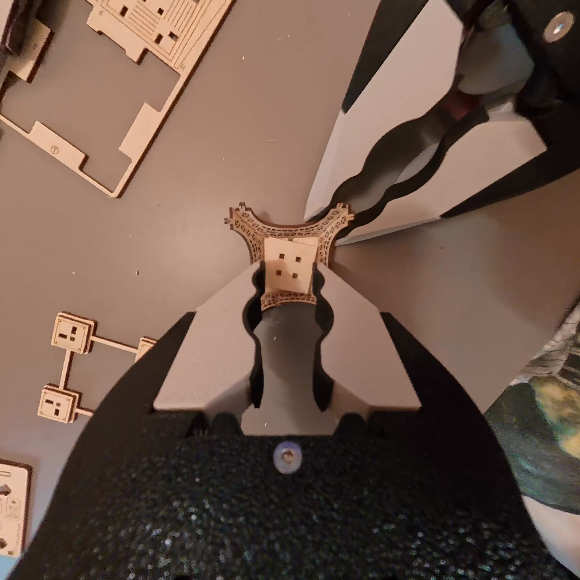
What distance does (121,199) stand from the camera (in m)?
0.16

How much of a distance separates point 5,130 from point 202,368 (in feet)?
0.70

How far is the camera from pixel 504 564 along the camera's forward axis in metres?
0.04

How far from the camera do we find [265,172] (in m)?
0.16

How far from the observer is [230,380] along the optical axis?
0.227 ft

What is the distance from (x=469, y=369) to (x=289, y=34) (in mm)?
257

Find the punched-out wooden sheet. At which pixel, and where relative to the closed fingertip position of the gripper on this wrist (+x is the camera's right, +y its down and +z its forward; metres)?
(94, 88), offset (-0.121, -0.111, -0.002)

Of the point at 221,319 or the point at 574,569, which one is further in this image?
the point at 574,569

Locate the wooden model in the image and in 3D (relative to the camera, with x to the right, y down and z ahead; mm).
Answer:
(290, 248), at (0, -27, 156)

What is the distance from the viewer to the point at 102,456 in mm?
53

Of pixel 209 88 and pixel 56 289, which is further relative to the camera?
pixel 56 289

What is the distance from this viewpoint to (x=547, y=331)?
7.08 inches

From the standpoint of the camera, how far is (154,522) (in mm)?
42

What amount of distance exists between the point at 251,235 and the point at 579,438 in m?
0.25

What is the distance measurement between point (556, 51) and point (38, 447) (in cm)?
36.2

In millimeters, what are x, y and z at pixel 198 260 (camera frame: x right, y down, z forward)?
(-64, -21, 170)

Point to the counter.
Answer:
(188,235)

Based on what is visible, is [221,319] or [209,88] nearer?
[221,319]

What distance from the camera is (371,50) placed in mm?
89

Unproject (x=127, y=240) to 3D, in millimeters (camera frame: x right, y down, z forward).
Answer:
(-112, -34, 167)
